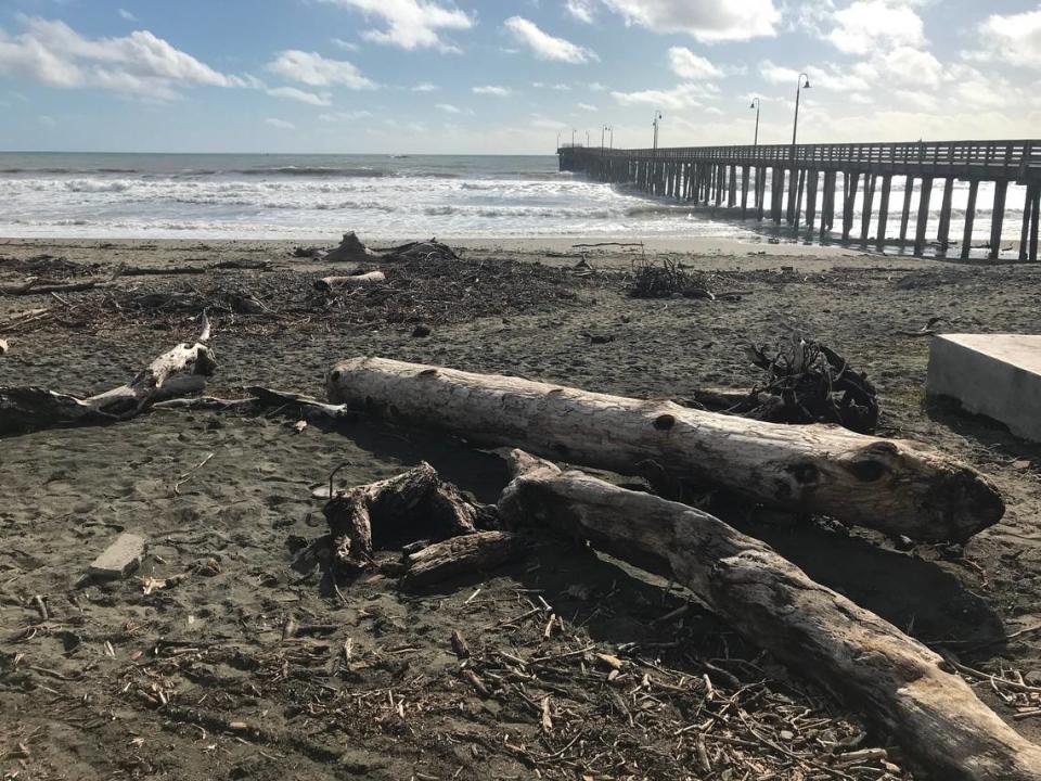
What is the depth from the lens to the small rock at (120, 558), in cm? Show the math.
Edge pixels: (98, 578), (143, 535)
True size parallel to the image plane ~ 30.6 cm
Size in the image = sqrt((143 - 98)**2 + (578 - 535)**2) = 62 px
Focal length ~ 780 px
Distance = focal length * true size / size in the image = 780 * 30.6 / 62 = 385.0 cm
